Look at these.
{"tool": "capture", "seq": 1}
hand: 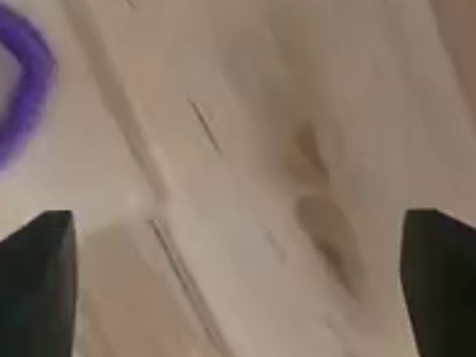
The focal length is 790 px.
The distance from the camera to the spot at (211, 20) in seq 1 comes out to 0.22 m.
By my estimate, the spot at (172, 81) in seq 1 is 0.22 m from the camera.
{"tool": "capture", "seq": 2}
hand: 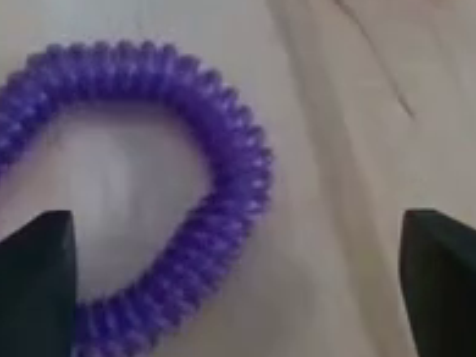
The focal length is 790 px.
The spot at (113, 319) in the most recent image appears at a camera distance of 0.11 m.
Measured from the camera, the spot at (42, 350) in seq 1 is 0.09 m away.
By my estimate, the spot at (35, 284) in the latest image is 0.08 m from the camera.
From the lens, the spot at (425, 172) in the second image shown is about 0.13 m away.
